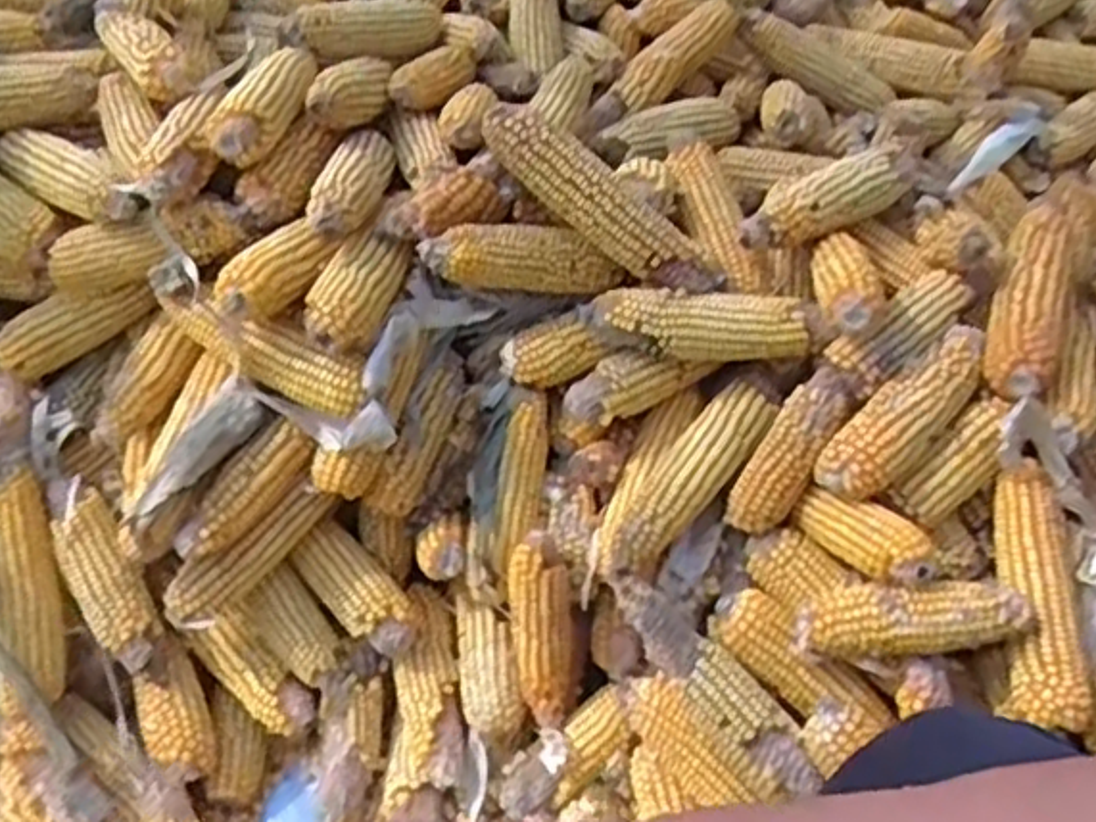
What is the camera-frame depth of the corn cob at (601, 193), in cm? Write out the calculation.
Opposite edges: (490, 109), (699, 292)
Actual size across the line of sight ≈ 20.5 cm
Size in the image = √((699 - 490)² + (292 - 109)²) = 278 px
Focal length ≈ 1090 px
Depth = focal length · actual size / size in the image = 1090 · 20.5 / 278 = 80.4 cm
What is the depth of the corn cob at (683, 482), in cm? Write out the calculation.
Opposite edges: (770, 379), (611, 569)
Actual size across the line of sight ≈ 18.5 cm
Size in the image = √((770 - 611)² + (569 - 379)²) = 248 px
Depth = focal length · actual size / size in the image = 1090 · 18.5 / 248 = 81.3 cm
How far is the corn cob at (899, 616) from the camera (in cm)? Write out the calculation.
Opposite edges: (796, 623), (1033, 616)
Actual size across the line of sight ≈ 15.8 cm
Size in the image = √((1033 - 796)² + (623 - 616)²) = 237 px
Depth = focal length · actual size / size in the image = 1090 · 15.8 / 237 = 72.7 cm
